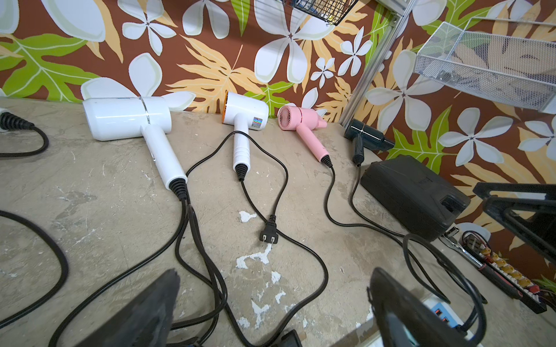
1. how far till the fingertips are even with the small black plug @ (269,233)
[A] 23.9 centimeters [B] 10.3 centimeters [C] 6.7 centimeters [D] 15.7 centimeters
D
2. Left/right offset of the small black plug @ (269,233) with respect to the end effector?
left: 1.0 centimeters
